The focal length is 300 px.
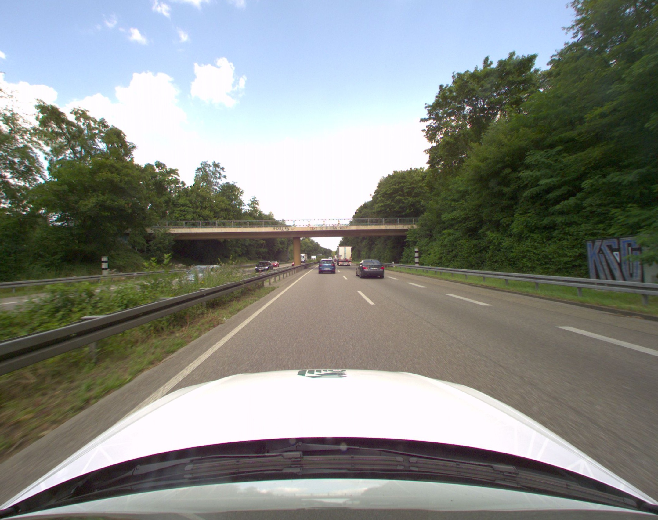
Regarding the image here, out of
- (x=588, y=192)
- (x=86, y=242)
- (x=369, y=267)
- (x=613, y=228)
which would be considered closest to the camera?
(x=613, y=228)

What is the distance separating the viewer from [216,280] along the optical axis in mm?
10834

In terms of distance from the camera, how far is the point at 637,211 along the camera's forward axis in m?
10.6

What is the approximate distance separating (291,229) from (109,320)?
37316 millimetres

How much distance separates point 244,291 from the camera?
480 inches

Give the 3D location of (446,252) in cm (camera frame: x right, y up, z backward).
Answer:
(1033, 64, -2671)

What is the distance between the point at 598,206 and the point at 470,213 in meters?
9.51

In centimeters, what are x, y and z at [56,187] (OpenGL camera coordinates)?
(-1932, 508, -2017)

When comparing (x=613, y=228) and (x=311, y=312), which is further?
(x=613, y=228)

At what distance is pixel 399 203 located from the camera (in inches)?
2023

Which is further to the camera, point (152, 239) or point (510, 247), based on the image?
point (152, 239)

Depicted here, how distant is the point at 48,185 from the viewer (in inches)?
743

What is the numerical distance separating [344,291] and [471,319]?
6.76 meters

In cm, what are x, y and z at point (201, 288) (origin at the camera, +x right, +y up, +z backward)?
(-372, -83, -849)

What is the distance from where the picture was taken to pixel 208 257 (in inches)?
1948

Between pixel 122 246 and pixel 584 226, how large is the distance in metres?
34.6

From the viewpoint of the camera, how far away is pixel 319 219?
4150 cm

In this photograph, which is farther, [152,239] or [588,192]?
[152,239]

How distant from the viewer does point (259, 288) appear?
48.0ft

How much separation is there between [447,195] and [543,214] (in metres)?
14.8

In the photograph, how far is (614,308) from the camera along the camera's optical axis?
8.78 metres

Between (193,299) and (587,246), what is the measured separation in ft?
48.5

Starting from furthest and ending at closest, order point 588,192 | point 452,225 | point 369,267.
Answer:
point 452,225 → point 369,267 → point 588,192
